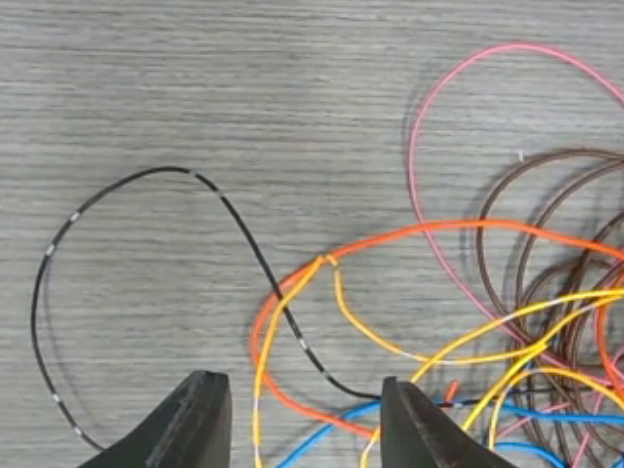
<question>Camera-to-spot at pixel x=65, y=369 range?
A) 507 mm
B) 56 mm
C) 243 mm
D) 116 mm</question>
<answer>C</answer>
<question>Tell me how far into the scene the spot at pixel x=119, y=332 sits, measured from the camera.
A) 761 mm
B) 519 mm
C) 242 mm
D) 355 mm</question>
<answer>C</answer>
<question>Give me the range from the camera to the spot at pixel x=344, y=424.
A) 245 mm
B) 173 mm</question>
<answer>A</answer>
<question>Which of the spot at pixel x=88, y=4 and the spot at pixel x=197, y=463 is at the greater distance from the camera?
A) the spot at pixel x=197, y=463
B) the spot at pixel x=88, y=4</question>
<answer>B</answer>
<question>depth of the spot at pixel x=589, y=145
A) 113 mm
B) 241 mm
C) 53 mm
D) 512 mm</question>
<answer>B</answer>
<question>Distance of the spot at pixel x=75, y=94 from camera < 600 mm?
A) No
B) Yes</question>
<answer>B</answer>
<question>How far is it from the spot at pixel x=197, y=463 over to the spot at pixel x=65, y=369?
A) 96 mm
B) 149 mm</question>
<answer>B</answer>
